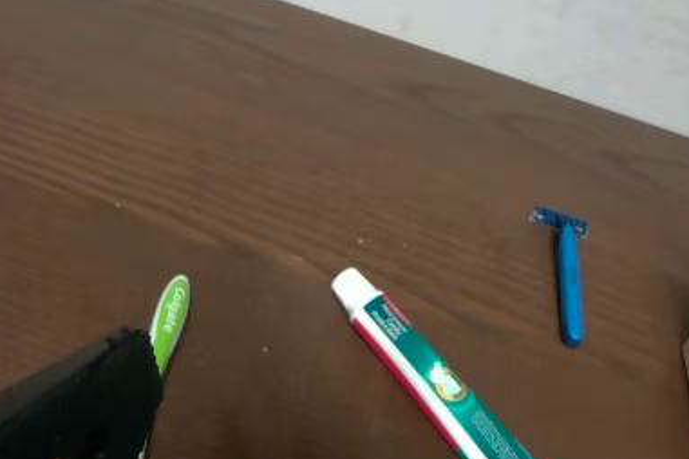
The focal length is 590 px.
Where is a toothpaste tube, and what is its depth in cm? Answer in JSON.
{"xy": [472, 429], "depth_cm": 25.4}
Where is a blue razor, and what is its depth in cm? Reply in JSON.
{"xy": [572, 226], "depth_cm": 40.3}
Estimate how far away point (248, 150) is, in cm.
39.0
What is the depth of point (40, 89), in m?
0.379
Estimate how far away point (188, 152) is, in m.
0.371
